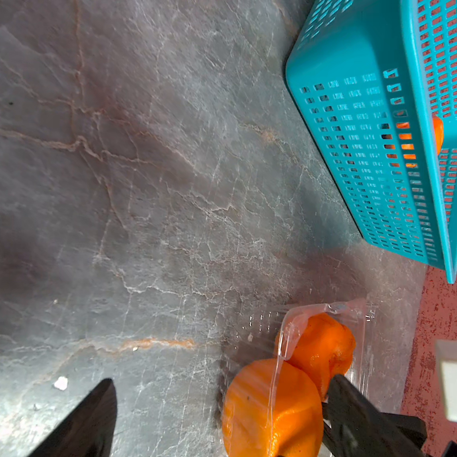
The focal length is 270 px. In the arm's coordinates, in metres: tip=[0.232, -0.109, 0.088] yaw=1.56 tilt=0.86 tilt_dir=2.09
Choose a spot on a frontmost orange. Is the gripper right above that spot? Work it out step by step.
Frontmost orange: pixel (264, 433)
Spot straight below the gripper: (124, 325)
Gap right in the image ≈ 0.067 m
Gap up in the image ≈ -0.070 m
Image right, in the arm's axes = (cos(yaw), sin(yaw)) = (cos(1.56), sin(1.56)) = (0.011, 1.000)
Image up, in the arm's axes = (-sin(yaw), cos(yaw)) = (-1.000, 0.011)
Move = gap right × image right + gap up × image up = 0.067 × (0.011, 1.000) + (-0.070) × (-1.000, 0.011) = (0.071, 0.066) m
New position = tip + move = (0.232, -0.109) + (0.071, 0.066) = (0.303, -0.043) m
Distance to move = √(0.071² + 0.066²) = 0.097 m
Lined up (within 0.02 m)? 0.097 ≥ 0.02, so no
